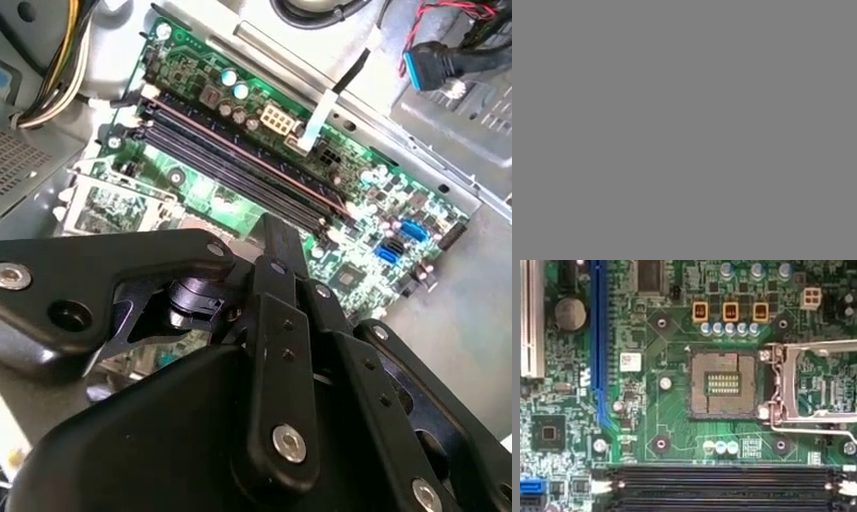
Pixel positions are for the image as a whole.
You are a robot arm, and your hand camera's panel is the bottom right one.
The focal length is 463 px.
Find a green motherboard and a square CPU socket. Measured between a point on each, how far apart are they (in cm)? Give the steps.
Green motherboard: pixel (668, 391), depth ≈ 29.1 cm
Square CPU socket: pixel (720, 384), depth ≈ 28.9 cm
Difference across the image ≈ 3.2 cm
Depth difference = 29.1 − 28.9 = 0.2 cm
Straight-line distance = √(difference across the image² + depth difference²) = √(3.2² + 0.2²) = 3.2 cm
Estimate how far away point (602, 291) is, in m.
0.278
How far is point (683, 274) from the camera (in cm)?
28.7
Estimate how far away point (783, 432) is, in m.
0.291
